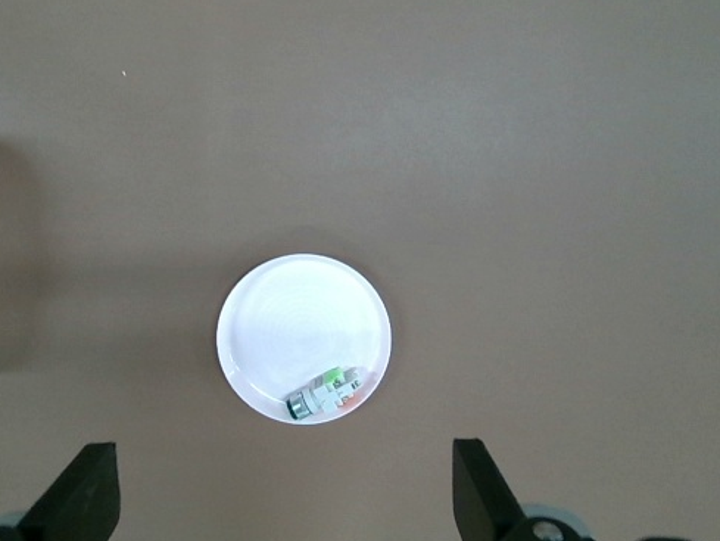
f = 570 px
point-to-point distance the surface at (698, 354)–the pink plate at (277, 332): 46 centimetres
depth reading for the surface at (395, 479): 65 centimetres
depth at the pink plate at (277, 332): 62 centimetres
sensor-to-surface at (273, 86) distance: 58 centimetres
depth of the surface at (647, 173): 62 centimetres
